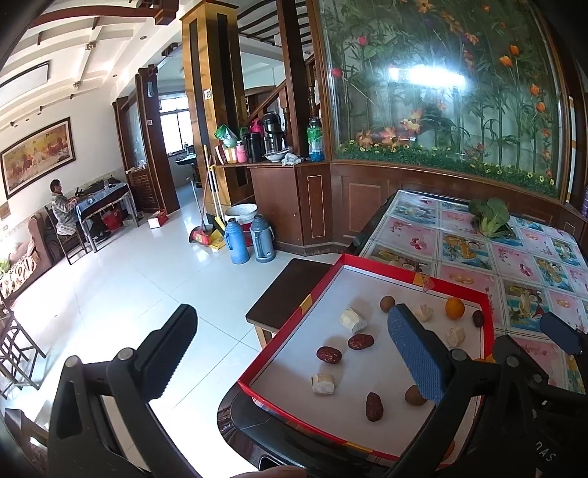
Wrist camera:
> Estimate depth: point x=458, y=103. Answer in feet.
It's about 2.9 feet away.
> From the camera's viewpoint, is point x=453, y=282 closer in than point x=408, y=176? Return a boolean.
True
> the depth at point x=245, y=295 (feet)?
Roughly 4.8 feet from the viewpoint.
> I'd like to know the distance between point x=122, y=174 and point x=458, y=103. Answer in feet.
They're about 16.9 feet apart.
